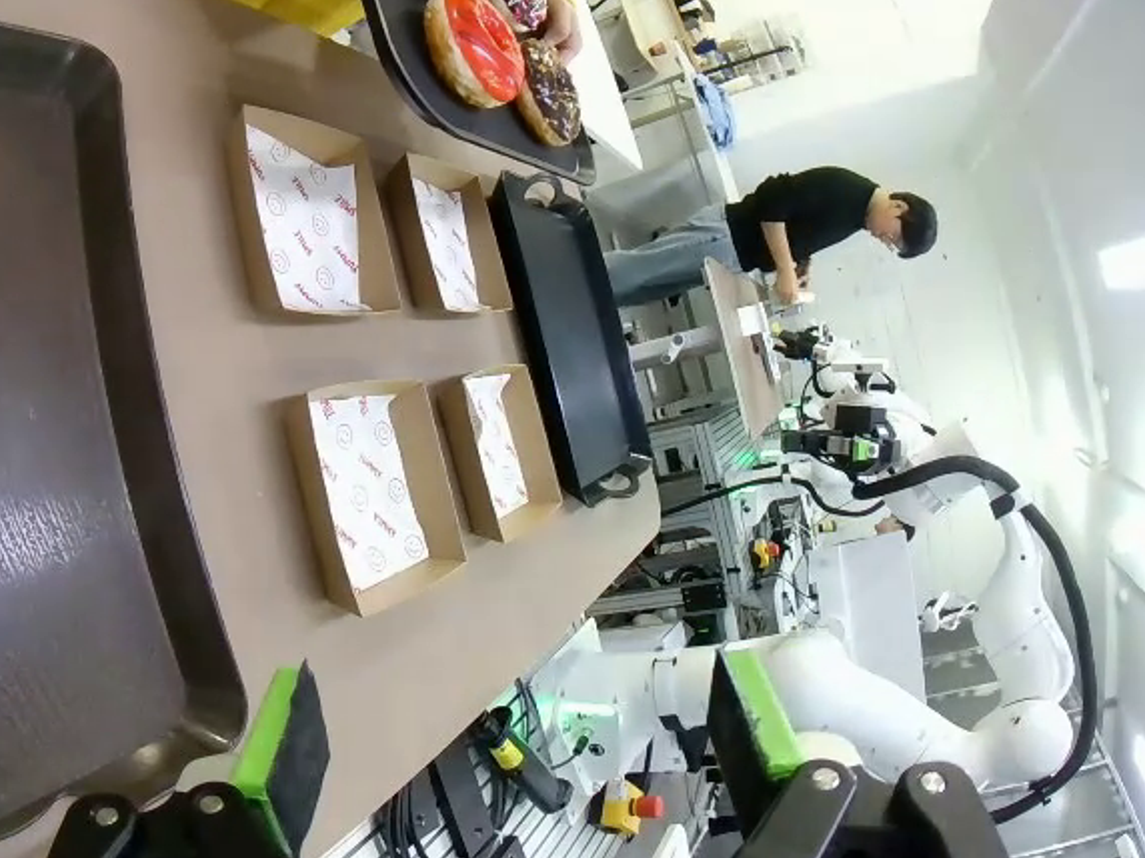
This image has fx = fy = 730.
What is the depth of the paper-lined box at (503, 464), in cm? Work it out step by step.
Physical size ≈ 15.3 cm
Opposite edges: (479, 370), (522, 535)
Size in the image = sqrt((522 - 479)^2 + (535 - 370)^2) = 171 px
Distance = focal length * physical size / size in the image = 730 * 15.3 / 171 = 65.3 cm
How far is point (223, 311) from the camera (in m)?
0.41
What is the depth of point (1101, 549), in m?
2.89
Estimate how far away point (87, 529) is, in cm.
30.3
